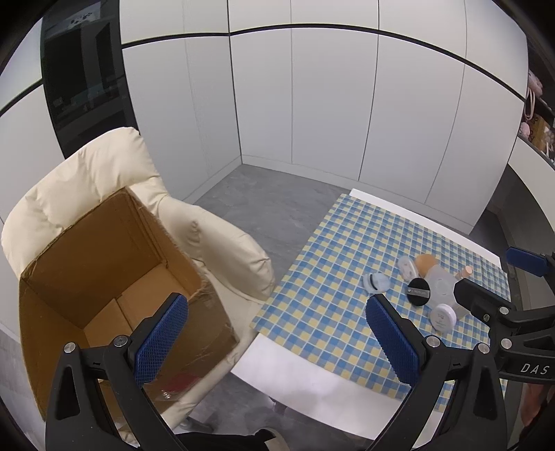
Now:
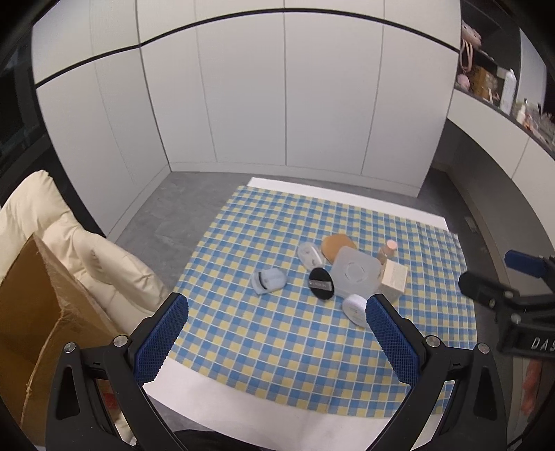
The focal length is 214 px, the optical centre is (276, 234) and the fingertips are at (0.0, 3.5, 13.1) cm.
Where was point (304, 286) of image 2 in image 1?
[402, 293]
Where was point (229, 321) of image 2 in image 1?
[341, 314]
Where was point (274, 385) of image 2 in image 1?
[374, 374]
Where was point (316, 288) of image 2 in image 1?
[415, 295]
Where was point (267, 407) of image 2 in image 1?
[365, 394]
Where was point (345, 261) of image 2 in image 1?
[435, 276]
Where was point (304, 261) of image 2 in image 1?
[403, 272]
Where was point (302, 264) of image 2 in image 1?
[401, 274]
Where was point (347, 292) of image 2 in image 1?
[436, 302]
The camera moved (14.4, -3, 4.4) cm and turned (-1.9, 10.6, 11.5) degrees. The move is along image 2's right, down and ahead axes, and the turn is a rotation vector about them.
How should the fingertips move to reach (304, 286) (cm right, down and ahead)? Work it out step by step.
Match in image 1: (402, 293)
Lens distortion: too large to triangulate
Depth ≈ 34.7 cm
Right of the camera ≈ 4.8 cm
Down from the camera ≈ 8.6 cm
From the fingertips = (right, down, depth) − fingertips = (4.8, 8.6, 34.7) − (0.0, 3.5, 13.1) = (4.8, 5.1, 21.6) cm
Between the fingers? no
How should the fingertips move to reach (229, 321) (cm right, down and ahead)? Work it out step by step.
Match in image 1: (341, 314)
Lens distortion: too large to triangulate
Depth ≈ 30.8 cm
Right of the camera ≈ -7.3 cm
Down from the camera ≈ 13.5 cm
From the fingertips = (right, down, depth) − fingertips = (-7.3, 13.5, 30.8) − (0.0, 3.5, 13.1) = (-7.3, 10.0, 17.7) cm
Between the fingers? no
